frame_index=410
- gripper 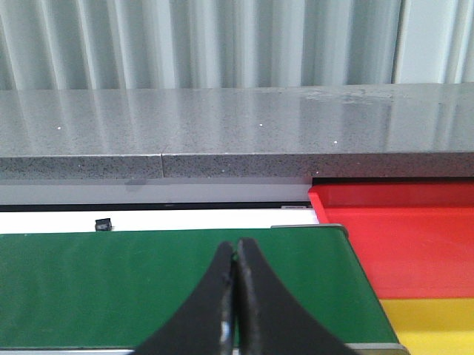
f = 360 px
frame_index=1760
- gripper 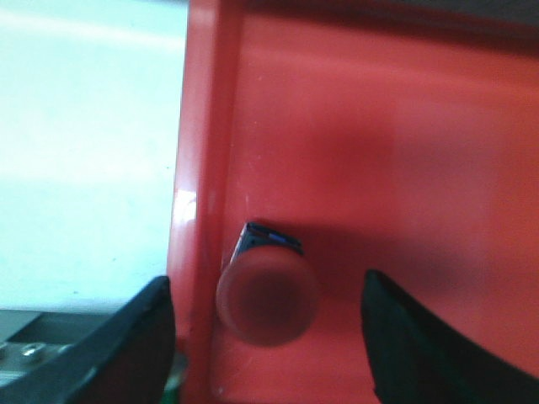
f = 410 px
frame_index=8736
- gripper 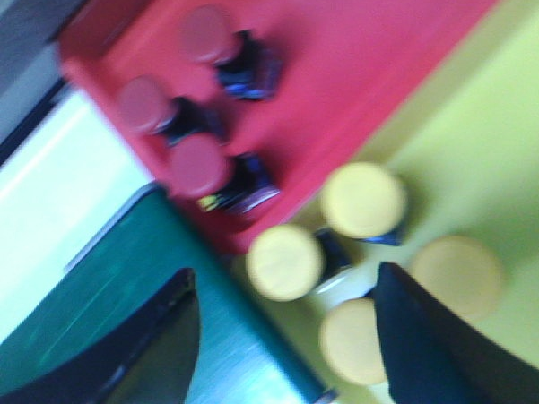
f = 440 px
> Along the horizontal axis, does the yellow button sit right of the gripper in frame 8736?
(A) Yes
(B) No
A
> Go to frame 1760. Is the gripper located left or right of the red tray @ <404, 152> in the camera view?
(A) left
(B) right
A
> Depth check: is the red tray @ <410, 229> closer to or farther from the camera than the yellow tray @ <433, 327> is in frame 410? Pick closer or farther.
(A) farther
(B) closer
A
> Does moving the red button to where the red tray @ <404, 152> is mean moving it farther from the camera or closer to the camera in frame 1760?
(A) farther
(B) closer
A
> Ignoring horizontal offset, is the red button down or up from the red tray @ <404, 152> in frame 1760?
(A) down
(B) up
A
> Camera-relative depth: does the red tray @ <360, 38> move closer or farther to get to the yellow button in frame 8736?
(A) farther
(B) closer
B
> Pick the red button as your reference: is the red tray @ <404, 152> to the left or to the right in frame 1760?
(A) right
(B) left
A
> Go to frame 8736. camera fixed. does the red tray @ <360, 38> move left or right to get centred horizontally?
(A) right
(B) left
B
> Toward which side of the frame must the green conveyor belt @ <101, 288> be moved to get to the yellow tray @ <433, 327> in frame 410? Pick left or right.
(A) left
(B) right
B
